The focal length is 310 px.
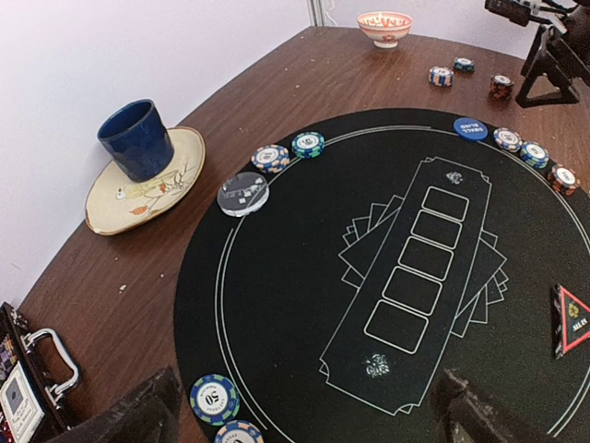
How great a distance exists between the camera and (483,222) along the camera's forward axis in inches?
10.88

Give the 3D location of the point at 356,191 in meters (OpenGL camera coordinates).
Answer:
(0.057, 0.042, -0.328)

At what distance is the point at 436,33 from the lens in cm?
58.5

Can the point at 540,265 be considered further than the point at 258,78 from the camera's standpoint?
No

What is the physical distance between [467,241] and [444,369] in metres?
0.124

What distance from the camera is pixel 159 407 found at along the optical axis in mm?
78

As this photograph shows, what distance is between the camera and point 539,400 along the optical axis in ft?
0.563

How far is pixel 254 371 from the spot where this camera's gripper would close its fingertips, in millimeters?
159

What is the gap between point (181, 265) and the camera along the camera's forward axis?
31.0 cm

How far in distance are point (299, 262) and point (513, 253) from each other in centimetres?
20.9

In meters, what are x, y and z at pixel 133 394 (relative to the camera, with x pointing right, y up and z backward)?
(-0.048, -0.047, -0.071)

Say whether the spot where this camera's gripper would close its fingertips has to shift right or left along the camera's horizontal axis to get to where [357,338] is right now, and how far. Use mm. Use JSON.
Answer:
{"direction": "right", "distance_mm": 42}

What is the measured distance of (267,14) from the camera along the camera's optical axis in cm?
58.1

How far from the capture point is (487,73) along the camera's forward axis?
45.2cm

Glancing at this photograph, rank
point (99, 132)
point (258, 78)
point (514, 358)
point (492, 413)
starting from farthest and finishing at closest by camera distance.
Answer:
point (258, 78), point (99, 132), point (514, 358), point (492, 413)

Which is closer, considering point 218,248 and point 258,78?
point 218,248

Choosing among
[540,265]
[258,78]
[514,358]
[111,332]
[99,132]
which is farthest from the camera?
[258,78]

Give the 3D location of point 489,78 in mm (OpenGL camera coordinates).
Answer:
(332, 270, -439)

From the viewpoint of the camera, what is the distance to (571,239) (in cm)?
24.2

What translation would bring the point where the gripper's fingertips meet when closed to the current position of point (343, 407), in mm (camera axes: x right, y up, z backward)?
(29, -79, -113)

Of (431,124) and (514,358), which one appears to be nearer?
(514,358)

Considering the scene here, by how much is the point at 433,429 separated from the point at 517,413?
70mm

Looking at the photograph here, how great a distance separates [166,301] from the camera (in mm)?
290

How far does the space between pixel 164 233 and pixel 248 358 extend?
188mm

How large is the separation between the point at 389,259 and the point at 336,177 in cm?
11.9

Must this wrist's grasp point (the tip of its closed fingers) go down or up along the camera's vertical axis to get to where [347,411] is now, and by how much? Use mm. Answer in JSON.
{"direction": "down", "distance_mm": 81}

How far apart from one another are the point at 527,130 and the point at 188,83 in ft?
1.836
